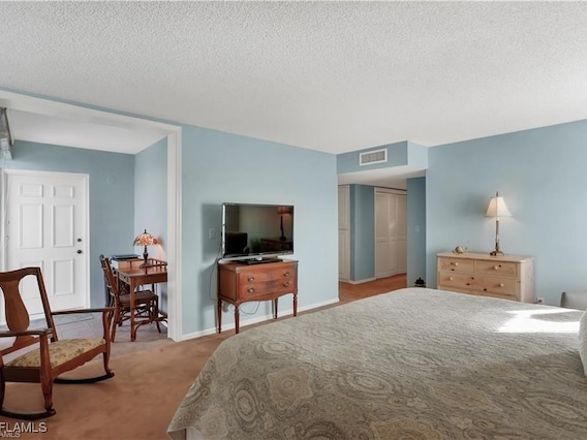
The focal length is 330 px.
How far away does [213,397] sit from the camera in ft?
5.12

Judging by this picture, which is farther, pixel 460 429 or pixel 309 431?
pixel 309 431

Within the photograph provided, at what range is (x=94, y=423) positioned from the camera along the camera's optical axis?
2.17 metres

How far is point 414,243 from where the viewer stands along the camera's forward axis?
241 inches

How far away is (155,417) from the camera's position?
2.23 m

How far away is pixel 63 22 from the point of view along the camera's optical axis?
1.84m

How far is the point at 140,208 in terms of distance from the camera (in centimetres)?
532

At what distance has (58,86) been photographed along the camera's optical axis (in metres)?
2.72

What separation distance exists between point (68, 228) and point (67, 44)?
12.4 feet

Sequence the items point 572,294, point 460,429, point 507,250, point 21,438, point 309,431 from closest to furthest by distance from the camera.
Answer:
point 460,429 < point 309,431 < point 21,438 < point 572,294 < point 507,250

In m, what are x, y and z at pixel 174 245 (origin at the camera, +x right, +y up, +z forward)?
(-1.30, -0.28, 3.72)

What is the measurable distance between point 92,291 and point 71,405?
3.25 m

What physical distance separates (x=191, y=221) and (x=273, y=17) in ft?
8.35

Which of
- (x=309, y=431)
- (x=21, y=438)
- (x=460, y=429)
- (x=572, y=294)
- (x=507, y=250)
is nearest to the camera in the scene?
(x=460, y=429)

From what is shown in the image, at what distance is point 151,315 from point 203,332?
764 mm

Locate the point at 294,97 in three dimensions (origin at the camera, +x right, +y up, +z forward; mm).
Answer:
(8, 1053, 2879)

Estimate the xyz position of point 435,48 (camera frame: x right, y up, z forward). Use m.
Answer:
(0.87, 1.05, 2.01)

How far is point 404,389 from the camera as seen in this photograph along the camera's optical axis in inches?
44.7

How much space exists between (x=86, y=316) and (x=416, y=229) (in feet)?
17.8

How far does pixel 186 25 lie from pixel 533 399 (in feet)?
7.41

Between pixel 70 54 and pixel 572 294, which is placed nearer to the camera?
pixel 70 54

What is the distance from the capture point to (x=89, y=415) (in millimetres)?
2258

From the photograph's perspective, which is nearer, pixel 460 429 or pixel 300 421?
pixel 460 429
